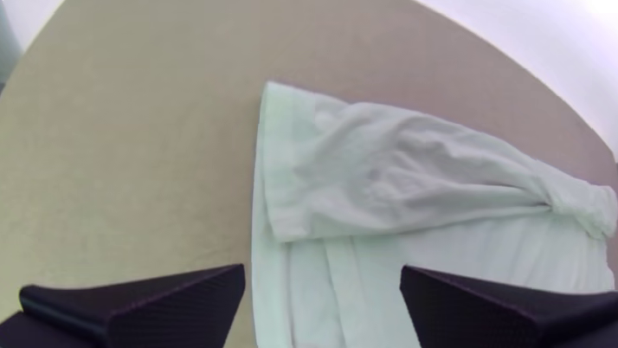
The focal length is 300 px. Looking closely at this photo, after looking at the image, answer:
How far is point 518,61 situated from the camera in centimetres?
41.5

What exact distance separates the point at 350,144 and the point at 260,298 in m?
0.132

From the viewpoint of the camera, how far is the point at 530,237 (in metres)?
0.269

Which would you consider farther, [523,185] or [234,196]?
[523,185]

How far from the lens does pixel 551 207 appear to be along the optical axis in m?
0.287

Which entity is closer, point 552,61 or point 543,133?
point 543,133

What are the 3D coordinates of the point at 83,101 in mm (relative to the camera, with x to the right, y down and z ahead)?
(-185, -63, 188)

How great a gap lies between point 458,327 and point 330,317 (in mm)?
139

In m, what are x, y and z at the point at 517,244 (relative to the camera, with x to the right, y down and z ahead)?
(0.224, 0.073, 0.259)

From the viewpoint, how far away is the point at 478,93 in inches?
12.92

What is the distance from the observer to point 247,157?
21.3 cm

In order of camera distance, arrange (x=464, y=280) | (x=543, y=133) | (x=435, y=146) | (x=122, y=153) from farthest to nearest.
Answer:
(x=543, y=133) → (x=435, y=146) → (x=122, y=153) → (x=464, y=280)

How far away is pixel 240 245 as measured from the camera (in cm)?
19.1

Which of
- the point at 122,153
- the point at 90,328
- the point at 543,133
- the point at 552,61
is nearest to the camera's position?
the point at 90,328

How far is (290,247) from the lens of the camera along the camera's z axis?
0.198m

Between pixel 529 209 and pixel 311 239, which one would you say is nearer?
pixel 311 239

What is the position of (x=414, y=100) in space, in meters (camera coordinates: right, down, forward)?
(0.104, -0.075, 0.282)

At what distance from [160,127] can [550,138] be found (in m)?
0.529

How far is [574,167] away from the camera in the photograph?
14.84 inches

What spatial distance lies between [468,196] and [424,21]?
25.3 cm

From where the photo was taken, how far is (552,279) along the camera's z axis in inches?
10.47

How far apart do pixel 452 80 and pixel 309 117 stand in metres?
0.200

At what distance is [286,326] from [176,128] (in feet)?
0.524
